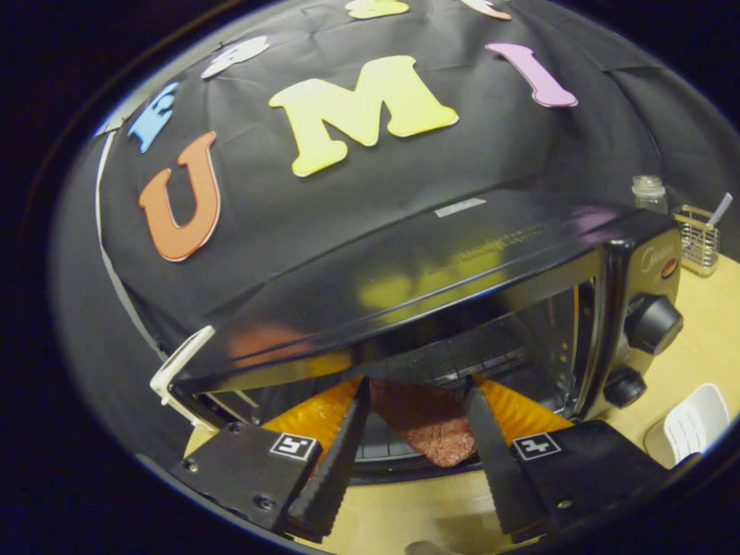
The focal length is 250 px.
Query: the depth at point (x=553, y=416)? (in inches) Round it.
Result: 3 in.
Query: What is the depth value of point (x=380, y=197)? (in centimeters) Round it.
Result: 44 cm.
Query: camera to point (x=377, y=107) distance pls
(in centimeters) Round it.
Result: 38 cm.
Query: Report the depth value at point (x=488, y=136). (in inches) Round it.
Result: 15 in.
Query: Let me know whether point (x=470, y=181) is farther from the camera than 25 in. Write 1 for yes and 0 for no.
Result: 0
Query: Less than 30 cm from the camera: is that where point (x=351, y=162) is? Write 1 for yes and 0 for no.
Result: 0
